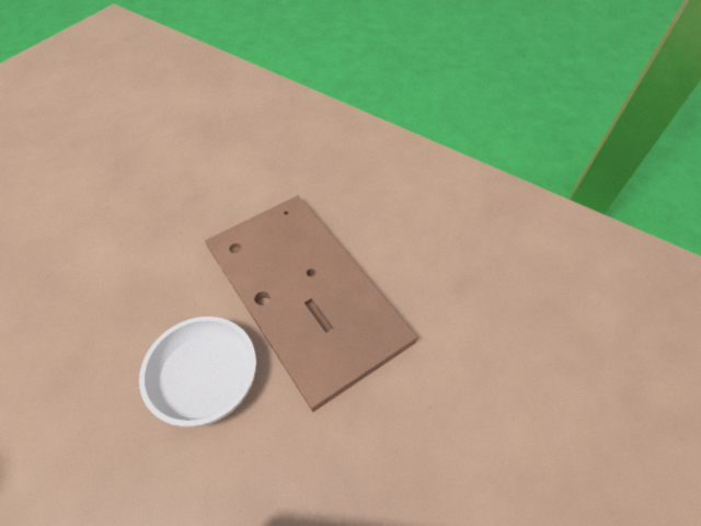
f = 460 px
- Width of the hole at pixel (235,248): 0.010 m
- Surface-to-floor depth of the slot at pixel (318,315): 0.007 m
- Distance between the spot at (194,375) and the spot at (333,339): 0.102 m
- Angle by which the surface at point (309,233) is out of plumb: 90°
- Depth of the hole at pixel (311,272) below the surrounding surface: 0.008 m
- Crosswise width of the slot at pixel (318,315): 0.007 m
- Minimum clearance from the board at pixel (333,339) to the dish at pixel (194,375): 0.012 m
